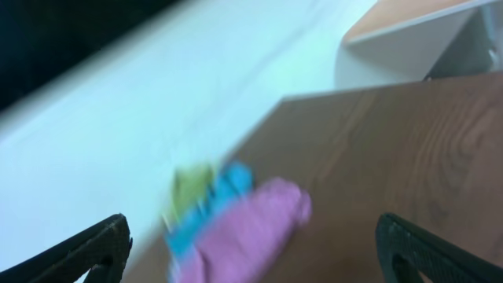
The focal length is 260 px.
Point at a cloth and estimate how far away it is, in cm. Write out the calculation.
Pixel: (240, 244)
Edge pixels: (219, 218), (272, 262)
Apparent size = √((272 − 219)² + (262 − 218)²) = 69 px
Actual size ≈ 10.8 cm
Depth = focal length × actual size / apparent size = 260 × 10.8 / 69 = 40.7 cm
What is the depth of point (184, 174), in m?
0.62
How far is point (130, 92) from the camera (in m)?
0.59
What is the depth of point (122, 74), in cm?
57.6
